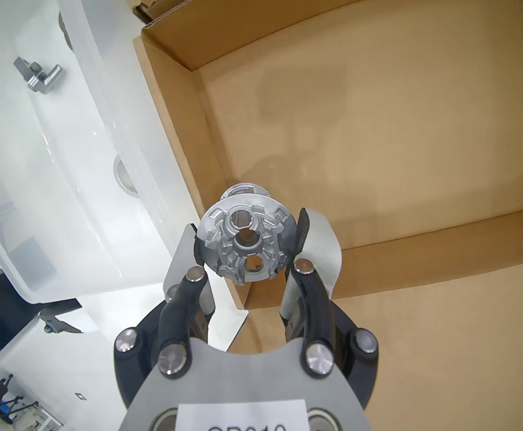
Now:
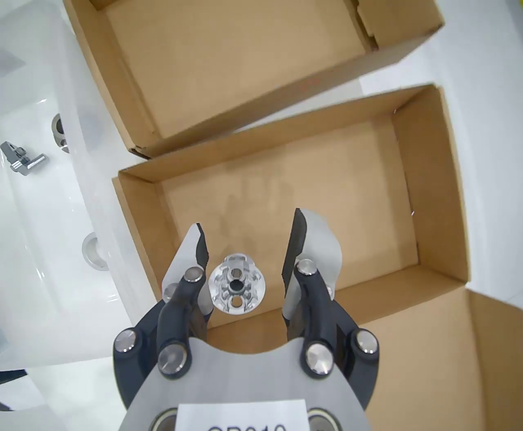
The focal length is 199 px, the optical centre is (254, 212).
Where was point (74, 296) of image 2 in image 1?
[112, 225]
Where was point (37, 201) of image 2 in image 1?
[61, 123]
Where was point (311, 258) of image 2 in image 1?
moved
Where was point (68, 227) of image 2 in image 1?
[96, 150]
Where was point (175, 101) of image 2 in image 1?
out of view
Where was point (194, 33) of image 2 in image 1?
out of view
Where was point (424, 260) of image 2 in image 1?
out of view
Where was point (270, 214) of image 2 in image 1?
[337, 122]
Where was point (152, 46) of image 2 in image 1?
out of view
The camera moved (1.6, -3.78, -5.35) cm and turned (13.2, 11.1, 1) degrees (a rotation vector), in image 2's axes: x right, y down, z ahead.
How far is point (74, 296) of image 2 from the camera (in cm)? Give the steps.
Same point in image 1: (112, 225)
Lens distortion: too large to triangulate
Depth ≈ 24.9 cm
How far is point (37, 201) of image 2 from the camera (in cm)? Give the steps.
Same point in image 1: (61, 123)
Lens distortion: too large to triangulate
Depth ≈ 23.8 cm
